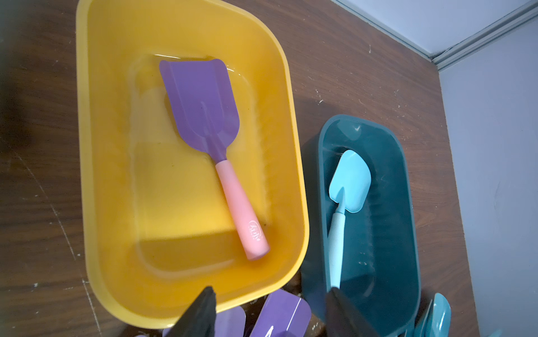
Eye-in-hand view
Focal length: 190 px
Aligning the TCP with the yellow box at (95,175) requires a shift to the left.
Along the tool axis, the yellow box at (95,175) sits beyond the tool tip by five centimetres.
